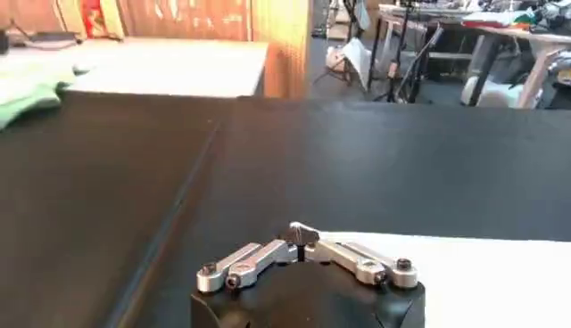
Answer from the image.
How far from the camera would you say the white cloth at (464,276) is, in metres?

~0.216 meters

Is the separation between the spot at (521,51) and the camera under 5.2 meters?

yes

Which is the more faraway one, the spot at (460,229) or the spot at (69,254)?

the spot at (460,229)

